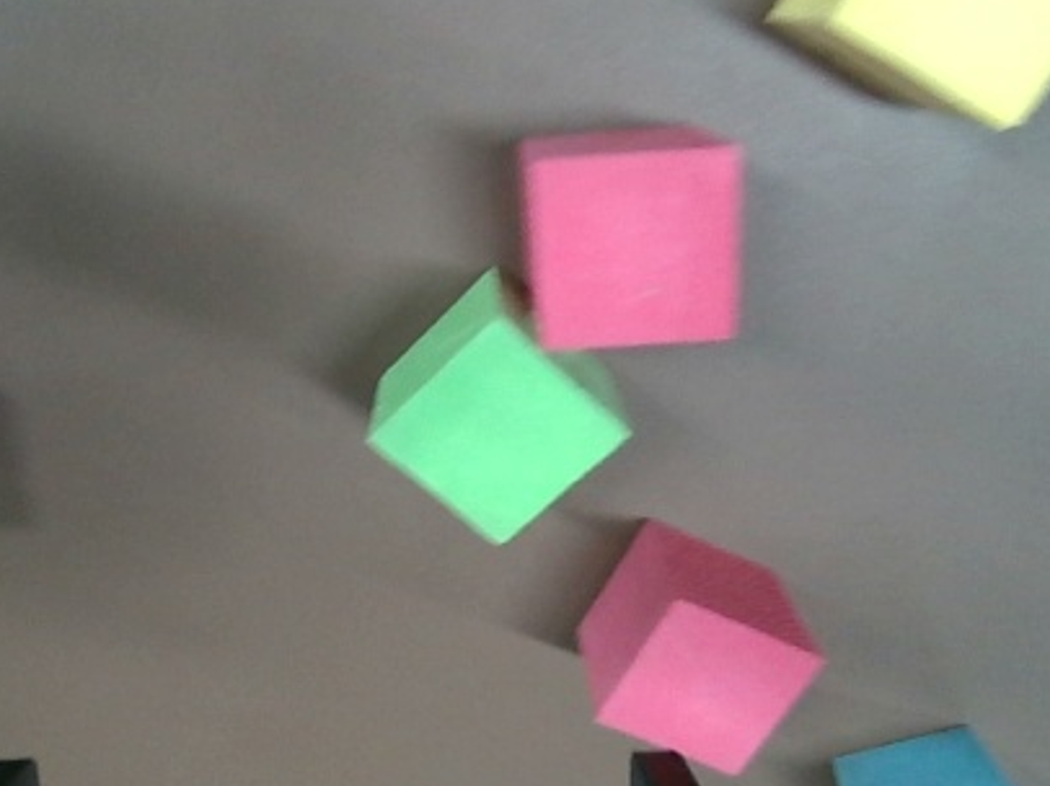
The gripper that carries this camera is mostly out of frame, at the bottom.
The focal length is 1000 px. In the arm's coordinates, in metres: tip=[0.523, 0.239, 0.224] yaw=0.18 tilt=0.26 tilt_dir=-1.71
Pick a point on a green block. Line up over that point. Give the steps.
Green block: at (492, 422)
Going straight down, the gripper lands at: (408, 397)
Error right in the picture ≈ 0.027 m
Error up in the picture ≈ -0.008 m
Picture right, in the arm's axes = (cos(yaw), sin(yaw)) = (cos(0.18), sin(0.18)) = (0.984, 0.179)
Picture up, in the arm's axes = (-sin(yaw), cos(yaw)) = (-0.179, 0.984)
Move = error right × picture right + error up × picture up = 0.027 × (0.984, 0.179) + (-0.008) × (-0.179, 0.984) = (0.028, -0.003) m
Goal = tip + move = (0.523, 0.239) + (0.028, -0.003) = (0.551, 0.236) m
Distance to move = √(0.028² + (-0.003)²) = 0.028 m
Already lined up (within 0.02 m)? 0.028 ≥ 0.02, so no
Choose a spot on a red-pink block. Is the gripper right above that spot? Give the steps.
Red-pink block: at (699, 655)
Going straight down, the gripper lands at: (408, 397)
Error right in the picture ≈ 0.102 m
Error up in the picture ≈ -0.096 m
Picture right, in the arm's axes = (cos(yaw), sin(yaw)) = (cos(0.18), sin(0.18)) = (0.984, 0.179)
Picture up, in the arm's axes = (-sin(yaw), cos(yaw)) = (-0.179, 0.984)
Move = error right × picture right + error up × picture up = 0.102 × (0.984, 0.179) + (-0.096) × (-0.179, 0.984) = (0.118, -0.076) m
Goal = tip + move = (0.523, 0.239) + (0.118, -0.076) = (0.641, 0.163) m
Distance to move = √(0.118² + (-0.076)²) = 0.140 m
Lined up (within 0.02 m)? 0.140 ≥ 0.02, so no
